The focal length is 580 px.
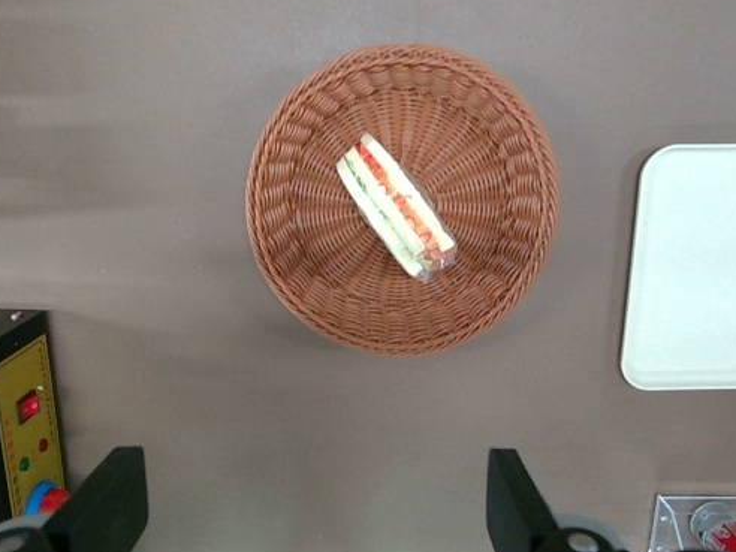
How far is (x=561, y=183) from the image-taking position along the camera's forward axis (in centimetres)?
59.4

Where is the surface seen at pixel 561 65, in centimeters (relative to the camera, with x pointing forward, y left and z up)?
(56.6, -19.0, 20.7)

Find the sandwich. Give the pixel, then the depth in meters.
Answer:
(394, 204), 0.490 meters

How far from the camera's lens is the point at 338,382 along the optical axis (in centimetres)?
65.1

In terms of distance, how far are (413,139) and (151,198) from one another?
27.6 cm

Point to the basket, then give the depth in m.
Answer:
[302,265], 0.594 m

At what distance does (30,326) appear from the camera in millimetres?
591

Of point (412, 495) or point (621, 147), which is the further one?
point (412, 495)

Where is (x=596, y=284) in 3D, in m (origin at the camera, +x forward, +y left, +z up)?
(0.621, -0.244, -0.010)

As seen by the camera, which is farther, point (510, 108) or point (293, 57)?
point (293, 57)

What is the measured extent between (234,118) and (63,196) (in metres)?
0.20

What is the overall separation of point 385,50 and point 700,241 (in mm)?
384

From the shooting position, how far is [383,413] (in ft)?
2.17

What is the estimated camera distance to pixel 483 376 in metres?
0.65

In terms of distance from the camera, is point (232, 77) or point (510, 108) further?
point (232, 77)

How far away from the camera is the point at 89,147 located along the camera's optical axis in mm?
587

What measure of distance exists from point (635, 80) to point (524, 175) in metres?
0.15

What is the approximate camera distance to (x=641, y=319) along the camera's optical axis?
2.063 ft

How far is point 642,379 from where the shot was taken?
0.64 m
